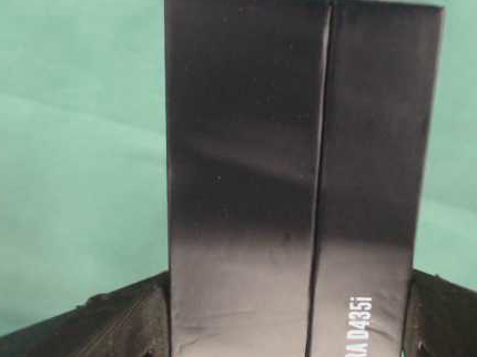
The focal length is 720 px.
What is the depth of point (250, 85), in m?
0.134
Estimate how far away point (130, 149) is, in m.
0.461
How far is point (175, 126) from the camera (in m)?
0.137
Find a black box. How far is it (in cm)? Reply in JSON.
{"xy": [384, 36], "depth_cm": 13.2}
